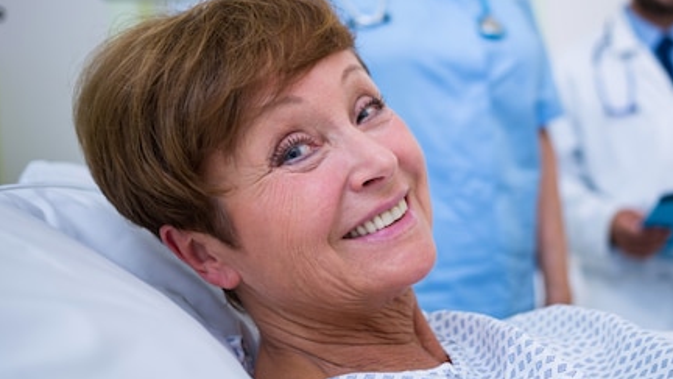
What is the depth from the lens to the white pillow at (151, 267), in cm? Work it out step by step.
Edges: (19, 178), (256, 337)
True size parallel to the image plane ~ 29.8 cm
Size in pixels = sqrt((256 - 19)**2 + (337 - 178)**2) = 285 px
Focal length ~ 900 px
Depth = focal length * true size / size in pixels = 900 * 29.8 / 285 = 94.1 cm
